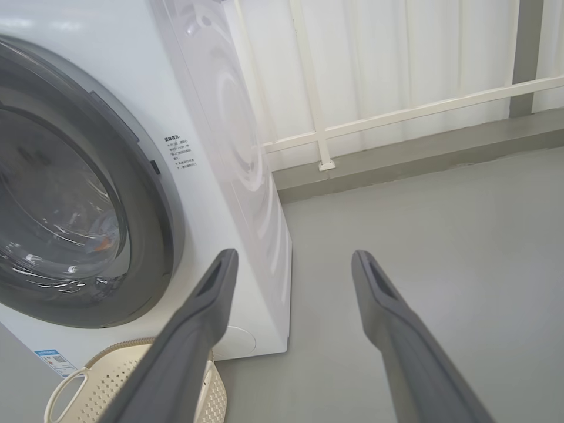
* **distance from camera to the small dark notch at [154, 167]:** 0.388 m.
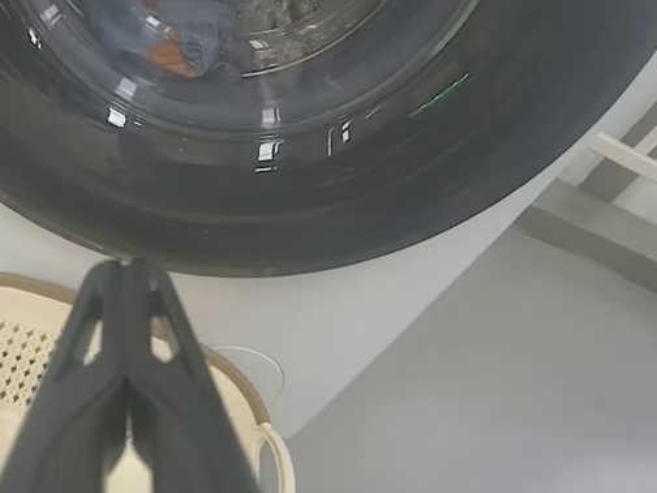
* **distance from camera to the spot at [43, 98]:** 0.377 m.
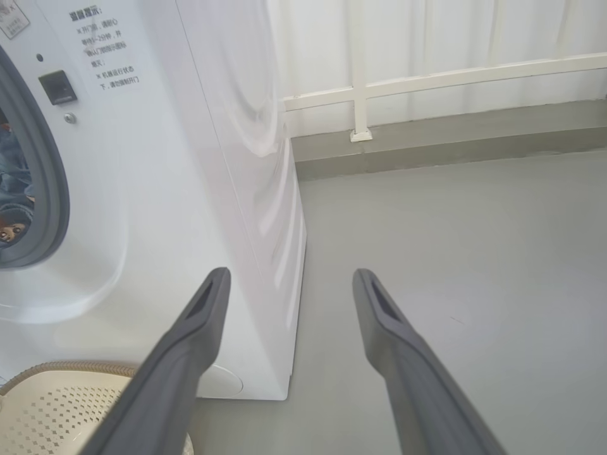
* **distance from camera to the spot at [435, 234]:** 0.771 m.
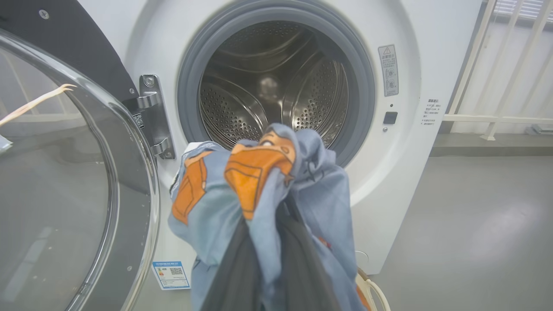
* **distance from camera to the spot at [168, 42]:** 0.296 m.
